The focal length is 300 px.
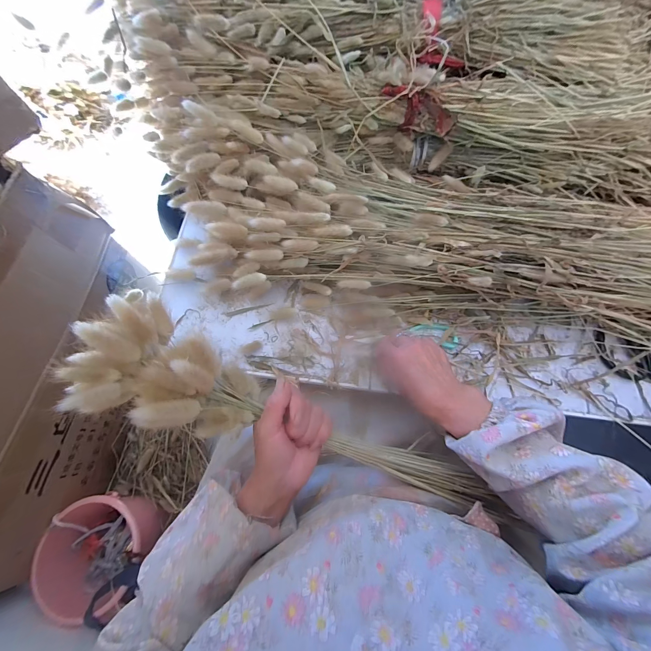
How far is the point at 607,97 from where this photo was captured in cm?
40.1

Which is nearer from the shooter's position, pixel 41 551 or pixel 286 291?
pixel 286 291

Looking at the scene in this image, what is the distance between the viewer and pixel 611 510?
250mm

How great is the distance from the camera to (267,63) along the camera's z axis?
43.3 cm

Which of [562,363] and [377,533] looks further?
[562,363]

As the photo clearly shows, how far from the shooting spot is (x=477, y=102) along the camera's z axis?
0.415 meters

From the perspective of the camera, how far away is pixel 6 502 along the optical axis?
1.719ft

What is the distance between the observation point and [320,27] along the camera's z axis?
41.3 centimetres

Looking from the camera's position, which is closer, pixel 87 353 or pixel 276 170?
pixel 87 353

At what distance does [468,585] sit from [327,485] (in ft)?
0.575

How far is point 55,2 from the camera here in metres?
1.172

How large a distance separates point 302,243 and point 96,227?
498 mm

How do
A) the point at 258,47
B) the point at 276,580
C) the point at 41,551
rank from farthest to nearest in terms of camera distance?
1. the point at 41,551
2. the point at 258,47
3. the point at 276,580

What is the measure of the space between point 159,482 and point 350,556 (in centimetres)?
70.8

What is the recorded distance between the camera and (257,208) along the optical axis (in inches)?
18.11

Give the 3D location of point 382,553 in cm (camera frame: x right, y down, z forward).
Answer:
(4.7, 18.9, 25.1)

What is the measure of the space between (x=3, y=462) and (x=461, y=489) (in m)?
0.717

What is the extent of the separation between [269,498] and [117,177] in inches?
61.61

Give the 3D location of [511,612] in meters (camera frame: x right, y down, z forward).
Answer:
(0.124, 0.192, 0.203)

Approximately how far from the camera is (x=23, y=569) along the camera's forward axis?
0.587 meters

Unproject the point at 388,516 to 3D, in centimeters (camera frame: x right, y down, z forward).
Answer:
(5.9, 17.9, 28.3)

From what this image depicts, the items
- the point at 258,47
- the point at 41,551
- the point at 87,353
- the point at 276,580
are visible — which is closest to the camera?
the point at 276,580

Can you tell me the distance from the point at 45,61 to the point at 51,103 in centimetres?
13.9
